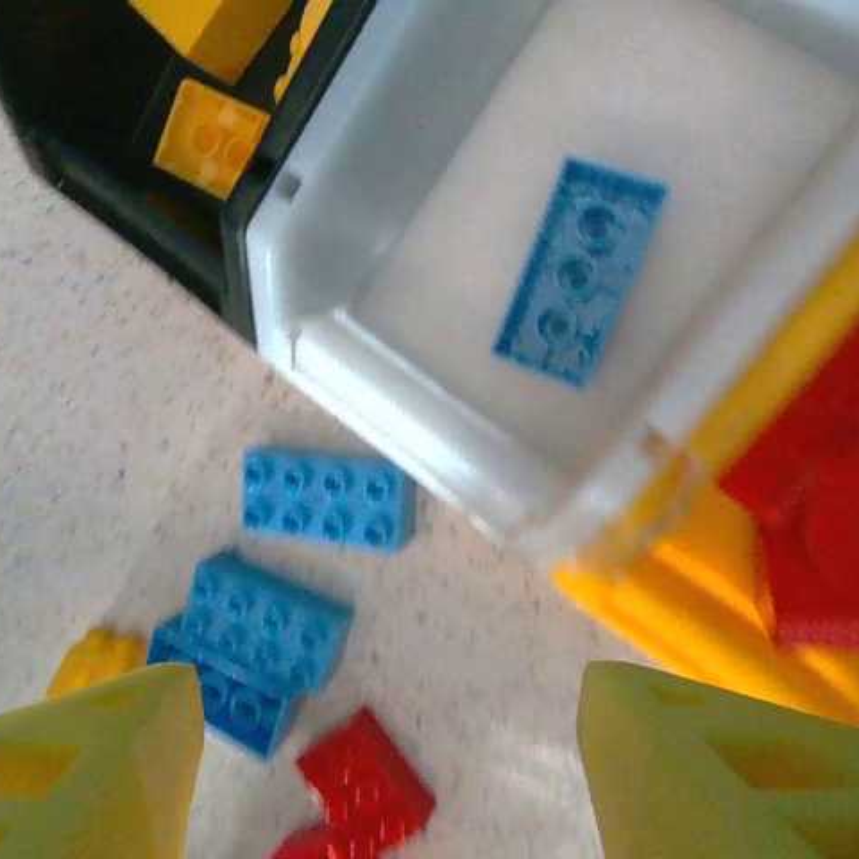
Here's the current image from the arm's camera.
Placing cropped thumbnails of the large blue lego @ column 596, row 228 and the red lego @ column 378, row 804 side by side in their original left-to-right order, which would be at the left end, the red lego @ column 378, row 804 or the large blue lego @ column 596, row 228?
The red lego
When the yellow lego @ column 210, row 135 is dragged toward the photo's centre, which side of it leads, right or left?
Right
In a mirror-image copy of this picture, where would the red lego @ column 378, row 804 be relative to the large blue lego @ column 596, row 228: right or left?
Right
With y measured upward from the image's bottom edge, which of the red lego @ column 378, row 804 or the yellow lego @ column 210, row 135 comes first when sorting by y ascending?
The red lego
